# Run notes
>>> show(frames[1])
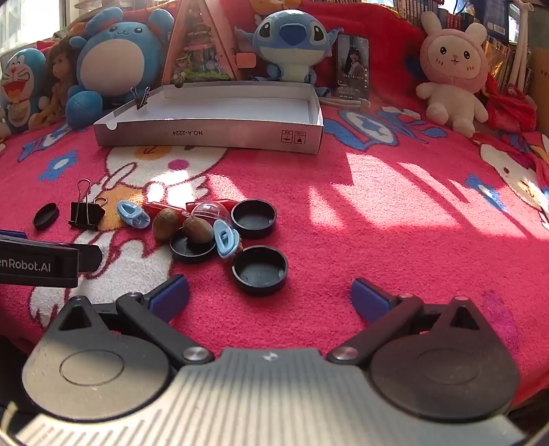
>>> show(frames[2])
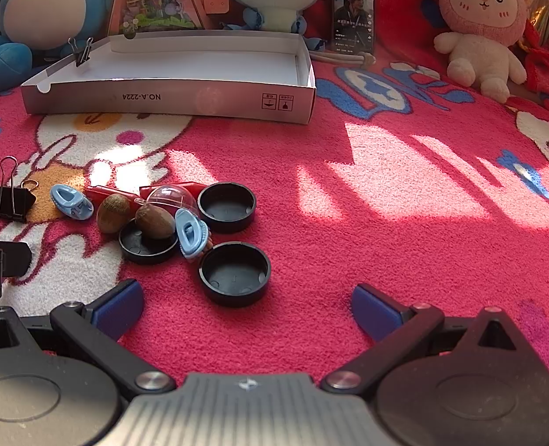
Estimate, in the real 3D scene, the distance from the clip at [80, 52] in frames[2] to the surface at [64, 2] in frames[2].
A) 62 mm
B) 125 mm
B) 125 mm
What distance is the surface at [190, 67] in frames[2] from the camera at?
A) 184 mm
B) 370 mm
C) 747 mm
B) 370 mm
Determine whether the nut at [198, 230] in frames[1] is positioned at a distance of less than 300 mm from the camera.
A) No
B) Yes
B) Yes
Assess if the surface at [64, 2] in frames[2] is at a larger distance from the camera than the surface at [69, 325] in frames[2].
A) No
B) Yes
B) Yes
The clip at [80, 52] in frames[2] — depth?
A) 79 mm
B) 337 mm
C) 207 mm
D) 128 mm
B) 337 mm
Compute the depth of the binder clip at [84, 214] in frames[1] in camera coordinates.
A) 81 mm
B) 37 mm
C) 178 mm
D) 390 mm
C) 178 mm
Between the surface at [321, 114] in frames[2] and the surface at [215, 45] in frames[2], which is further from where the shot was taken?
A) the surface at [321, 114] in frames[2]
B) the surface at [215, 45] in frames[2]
B) the surface at [215, 45] in frames[2]
